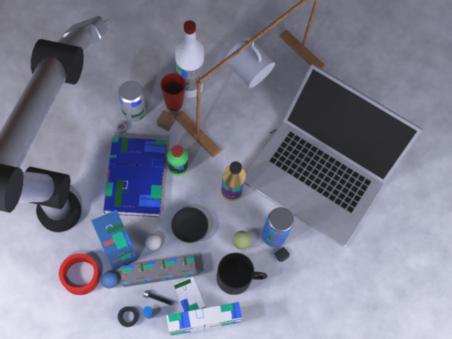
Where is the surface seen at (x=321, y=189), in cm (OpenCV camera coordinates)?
(26.0, 5.5, 172.6)

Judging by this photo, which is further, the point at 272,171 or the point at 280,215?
the point at 272,171

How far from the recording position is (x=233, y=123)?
1801 millimetres

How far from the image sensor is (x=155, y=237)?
5.323 ft

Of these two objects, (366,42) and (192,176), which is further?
(366,42)

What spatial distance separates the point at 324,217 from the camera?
169.8 cm

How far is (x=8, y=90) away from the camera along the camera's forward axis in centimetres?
180.3

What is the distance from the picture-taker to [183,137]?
5.829ft

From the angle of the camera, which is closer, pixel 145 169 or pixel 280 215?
pixel 280 215

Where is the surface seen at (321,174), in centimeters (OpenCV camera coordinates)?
(26.2, 1.5, 174.3)

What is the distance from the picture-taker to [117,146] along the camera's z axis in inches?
68.03

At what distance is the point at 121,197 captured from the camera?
1.674m

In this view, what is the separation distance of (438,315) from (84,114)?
3.575 ft

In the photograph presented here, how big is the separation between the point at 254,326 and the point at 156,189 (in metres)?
0.436

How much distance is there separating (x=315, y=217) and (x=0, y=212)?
83.0 centimetres

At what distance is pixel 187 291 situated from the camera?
1616 mm

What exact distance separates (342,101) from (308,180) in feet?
0.762
